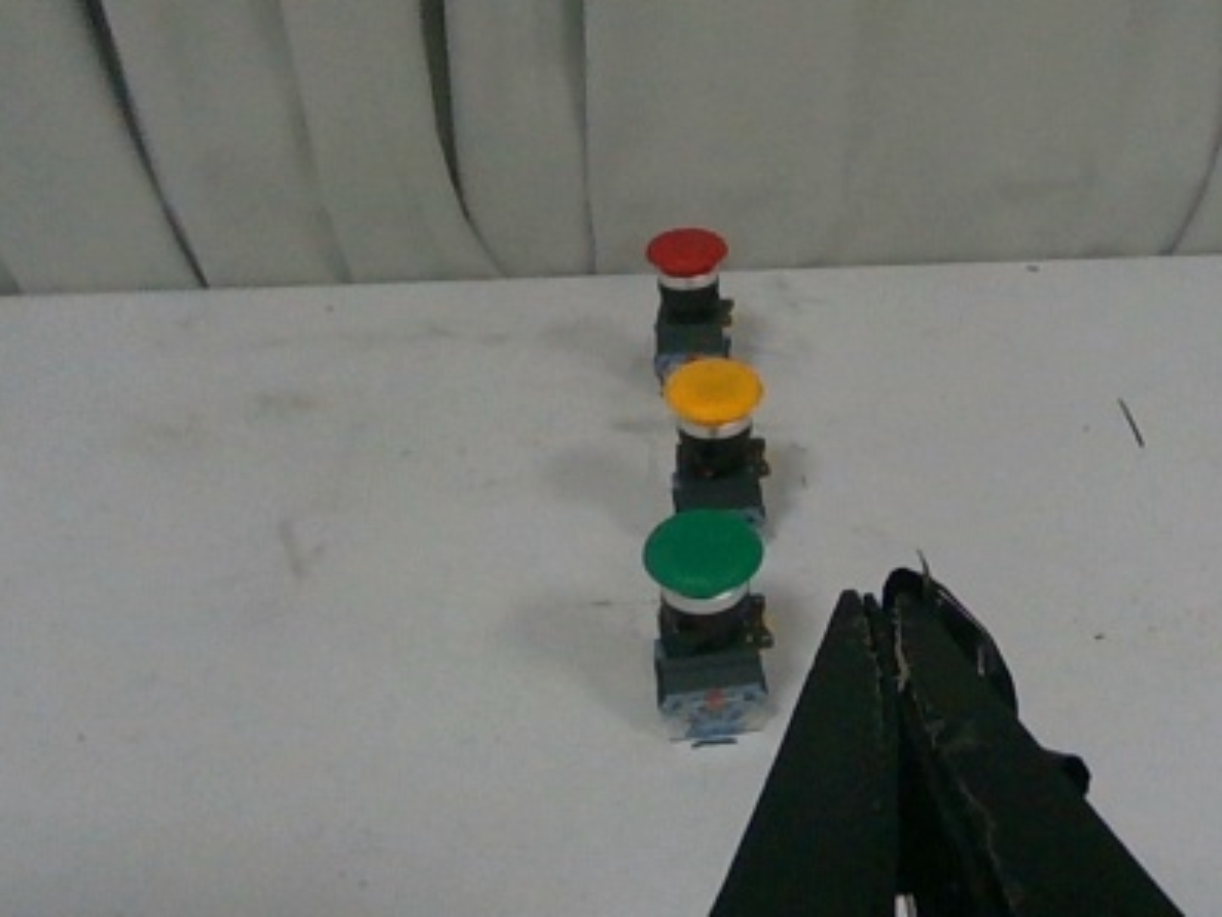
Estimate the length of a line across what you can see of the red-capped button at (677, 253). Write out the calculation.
Real size ≈ 3.7 cm
Opposite edges: (646, 253), (726, 253)
Size in pixels = 726 - 646 = 80 px
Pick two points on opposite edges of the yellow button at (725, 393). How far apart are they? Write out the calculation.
Real size ≈ 3.7 cm
Opposite edges: (665, 393), (760, 393)
Size in pixels = 760 - 665 = 95 px
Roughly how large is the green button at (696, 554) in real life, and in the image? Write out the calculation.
Real size ≈ 3.8 cm
Opposite edges: (643, 554), (760, 554)
Size in pixels = 760 - 643 = 117 px
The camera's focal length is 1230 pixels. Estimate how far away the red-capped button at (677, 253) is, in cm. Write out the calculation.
Distance = focal length · real size / size in pixels = 1230 · 3.7 / 80 = 56.9 cm
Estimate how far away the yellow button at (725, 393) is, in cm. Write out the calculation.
Distance = focal length · real size / size in pixels = 1230 · 3.7 / 95 = 47.9 cm
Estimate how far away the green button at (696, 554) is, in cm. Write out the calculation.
Distance = focal length · real size / size in pixels = 1230 · 3.8 / 117 = 39.9 cm
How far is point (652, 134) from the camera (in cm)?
64.7
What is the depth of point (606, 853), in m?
0.387
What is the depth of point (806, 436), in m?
0.571
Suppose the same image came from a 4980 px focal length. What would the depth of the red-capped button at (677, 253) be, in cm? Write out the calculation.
Distance = focal length · real size / size in pixels = 4980 · 3.7 / 80 = 230.3 cm
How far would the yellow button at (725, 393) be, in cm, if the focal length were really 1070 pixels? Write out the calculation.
Distance = focal length · real size / size in pixels = 1070 · 3.7 / 95 = 41.7 cm
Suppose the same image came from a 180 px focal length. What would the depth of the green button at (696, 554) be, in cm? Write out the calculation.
Distance = focal length · real size / size in pixels = 180 · 3.8 / 117 = 5.8 cm
